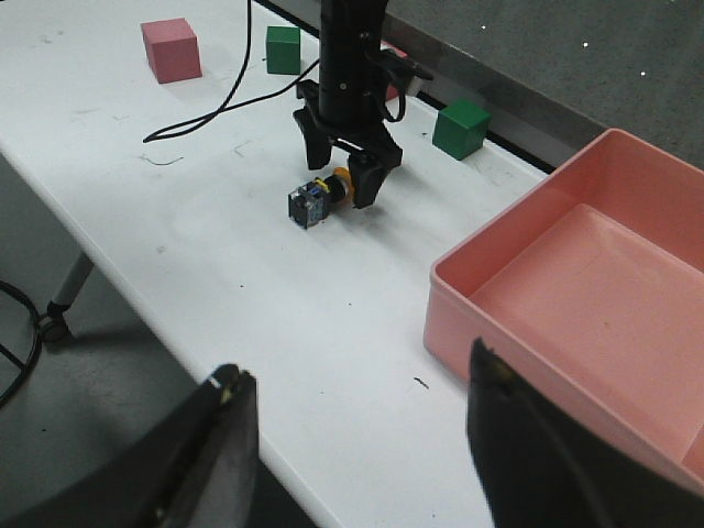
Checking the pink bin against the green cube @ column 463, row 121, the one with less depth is the pink bin.
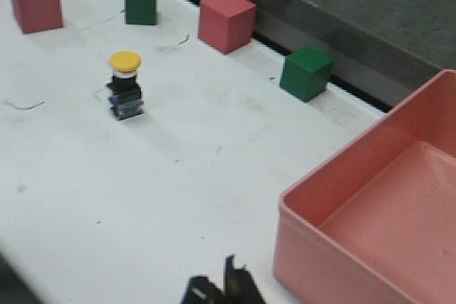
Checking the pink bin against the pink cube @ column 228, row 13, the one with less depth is the pink bin.
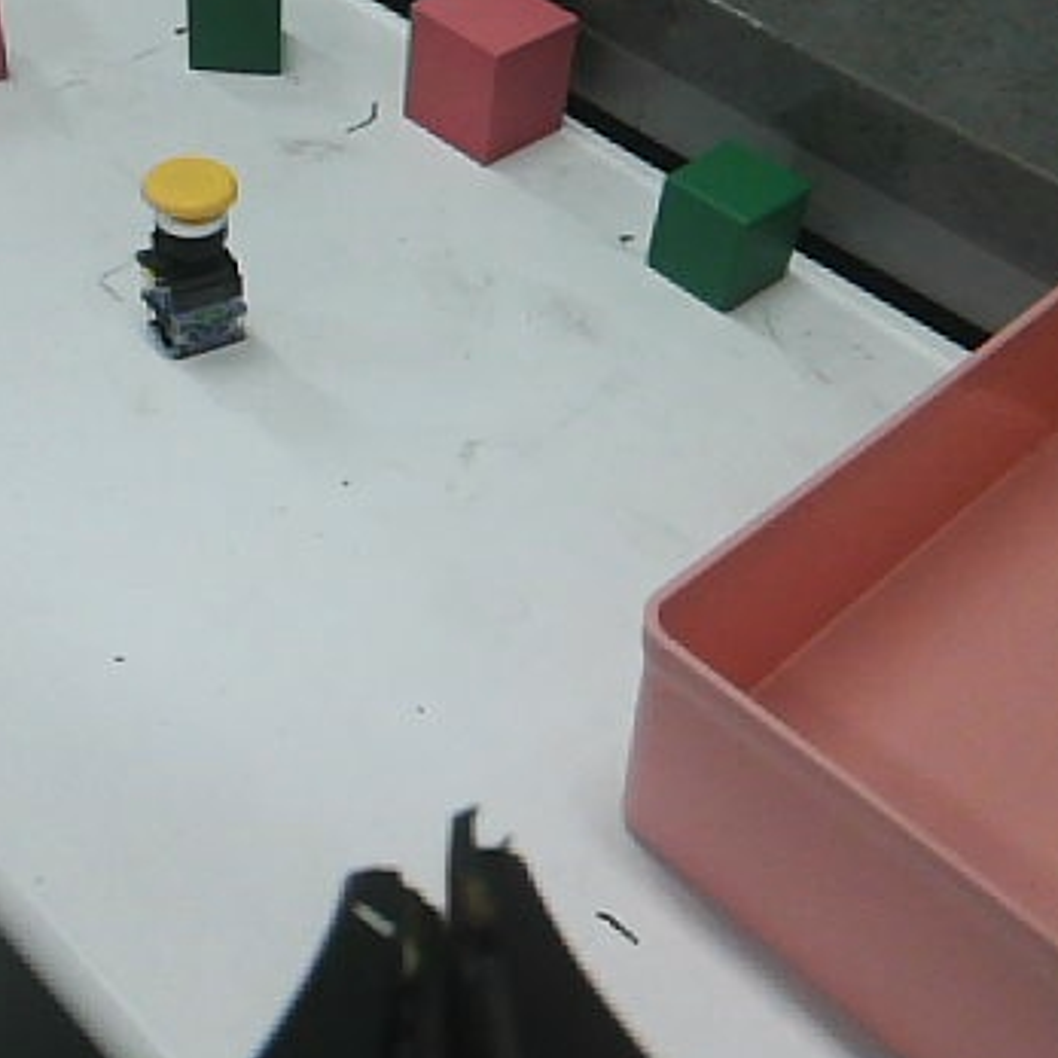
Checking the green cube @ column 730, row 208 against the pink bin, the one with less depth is the pink bin.
